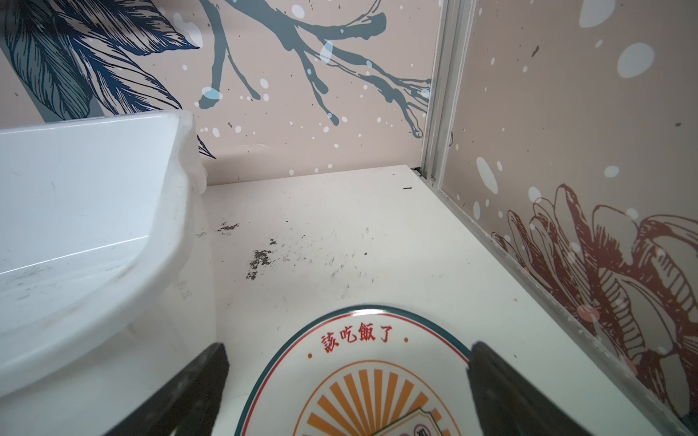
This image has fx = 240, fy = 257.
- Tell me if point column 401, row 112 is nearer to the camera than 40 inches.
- yes
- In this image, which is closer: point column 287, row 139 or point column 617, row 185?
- point column 617, row 185
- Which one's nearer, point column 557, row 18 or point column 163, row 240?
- point column 163, row 240
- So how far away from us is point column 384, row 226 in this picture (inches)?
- 13.7 inches
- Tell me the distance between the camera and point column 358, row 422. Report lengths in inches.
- 6.7 inches
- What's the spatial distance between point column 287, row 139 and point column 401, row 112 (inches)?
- 8.9 inches
